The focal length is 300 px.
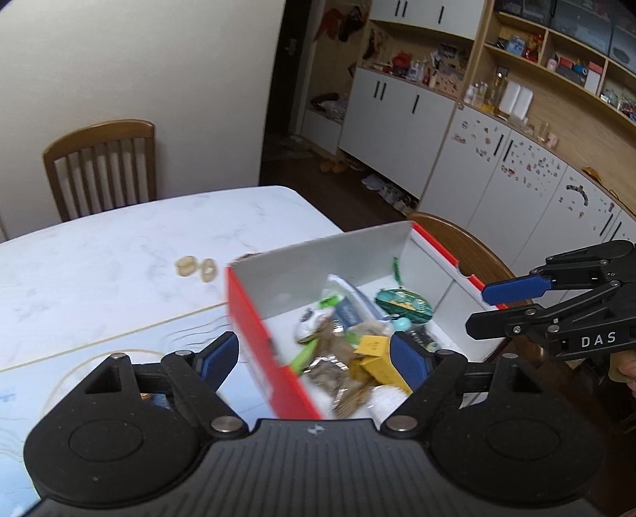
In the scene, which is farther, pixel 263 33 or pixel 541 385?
pixel 263 33

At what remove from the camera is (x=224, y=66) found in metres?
0.968

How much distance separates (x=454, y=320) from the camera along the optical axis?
0.394 metres

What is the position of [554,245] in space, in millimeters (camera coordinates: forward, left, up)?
(1323, -1399, 114)

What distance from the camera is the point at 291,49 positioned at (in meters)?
2.442

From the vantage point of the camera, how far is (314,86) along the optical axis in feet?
8.875

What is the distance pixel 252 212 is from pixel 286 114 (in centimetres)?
283.8

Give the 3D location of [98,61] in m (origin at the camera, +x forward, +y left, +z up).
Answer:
(0.648, 0.766, 0.722)

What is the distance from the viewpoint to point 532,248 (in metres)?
1.452

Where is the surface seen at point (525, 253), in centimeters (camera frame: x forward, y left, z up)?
(149.8, -129.5, 7.3)

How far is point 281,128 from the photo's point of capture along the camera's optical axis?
9.878 feet

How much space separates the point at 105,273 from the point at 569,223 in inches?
77.20

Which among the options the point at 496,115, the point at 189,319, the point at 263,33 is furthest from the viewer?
the point at 496,115

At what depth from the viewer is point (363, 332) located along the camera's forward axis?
0.331 meters

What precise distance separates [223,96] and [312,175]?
1482mm

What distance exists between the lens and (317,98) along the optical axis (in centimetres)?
275.8

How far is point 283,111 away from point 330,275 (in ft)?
9.911

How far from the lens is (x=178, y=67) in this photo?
865 mm

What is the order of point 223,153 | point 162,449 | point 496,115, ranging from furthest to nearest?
point 496,115, point 223,153, point 162,449

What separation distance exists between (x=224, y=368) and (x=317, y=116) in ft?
9.936

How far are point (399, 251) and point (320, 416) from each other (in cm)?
32.0

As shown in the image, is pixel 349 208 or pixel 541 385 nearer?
pixel 541 385
